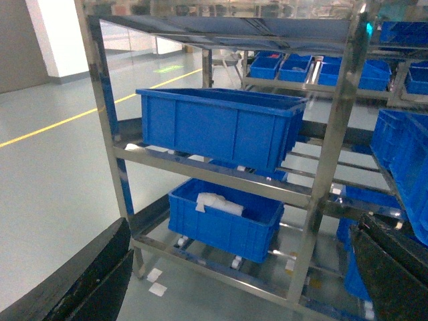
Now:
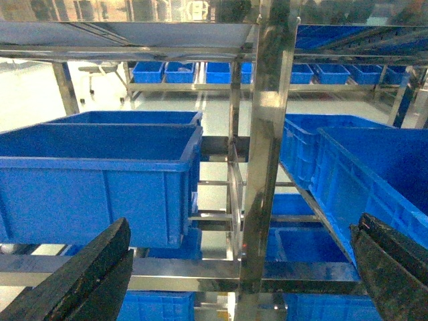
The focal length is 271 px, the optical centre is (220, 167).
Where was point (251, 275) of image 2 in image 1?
[319, 192]
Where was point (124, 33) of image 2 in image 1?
[269, 26]
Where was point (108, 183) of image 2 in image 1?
[238, 118]
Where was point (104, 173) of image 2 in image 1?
[238, 111]
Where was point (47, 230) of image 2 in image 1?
[195, 144]
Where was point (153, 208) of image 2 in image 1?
[262, 139]
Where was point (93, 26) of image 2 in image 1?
[256, 20]
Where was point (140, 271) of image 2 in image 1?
[246, 177]
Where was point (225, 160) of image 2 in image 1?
[320, 144]
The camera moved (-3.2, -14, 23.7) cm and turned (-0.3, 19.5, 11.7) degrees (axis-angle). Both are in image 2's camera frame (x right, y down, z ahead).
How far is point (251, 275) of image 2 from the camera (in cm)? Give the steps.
Same point in image 1: (319, 192)
Lens distortion: small
Without the rotation = (319, 192) rotated by (0.3, -19.5, -11.7) degrees = (226, 179)
Shift in y = 179 − 275 = -96 px
Pixels from centre = 179 − 167 = 12 px
Depth = (focal length × move down − pixels from centre × move ahead) / shift = (271 × (-14) − 12 × 23.7) / (-96) = (-3794 − 284.4) / (-96) = -4078.4 / (-96) = 42.5 cm
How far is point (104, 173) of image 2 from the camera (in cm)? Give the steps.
Same point in image 1: (238, 111)
Lens distortion: small
Without the rotation = (238, 111) rotated by (0.3, -19.5, -11.7) degrees = (132, 114)
Shift in y = 114 − 173 = -59 px
Pixels from centre = 114 − 167 = -53 px
Depth = (focal length × move down − pixels from centre × move ahead) / shift = (271 × (-14) − (-53) × 23.7) / (-59) = (-3794 − (-1256.1)) / (-59) = -2537.9 / (-59) = 43.0 cm
